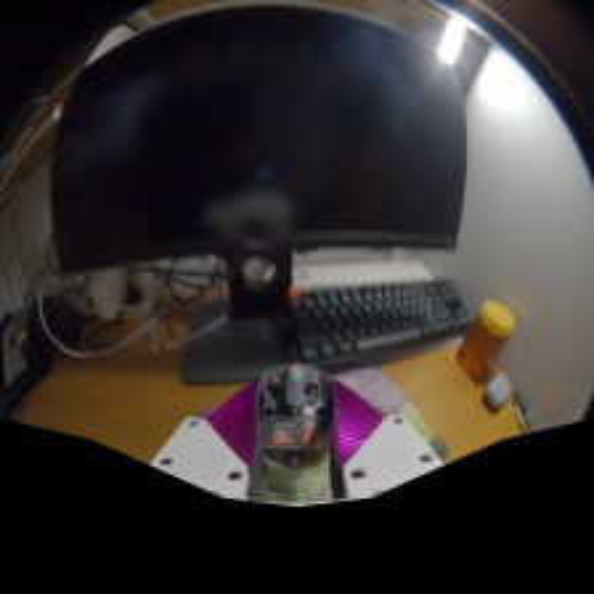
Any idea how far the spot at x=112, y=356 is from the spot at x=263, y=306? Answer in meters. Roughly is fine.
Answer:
0.30
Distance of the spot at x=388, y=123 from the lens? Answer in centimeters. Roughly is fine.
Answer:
18
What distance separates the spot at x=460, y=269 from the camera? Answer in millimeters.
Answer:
395
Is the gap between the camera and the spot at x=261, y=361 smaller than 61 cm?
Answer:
yes
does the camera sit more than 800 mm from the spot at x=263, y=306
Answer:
no
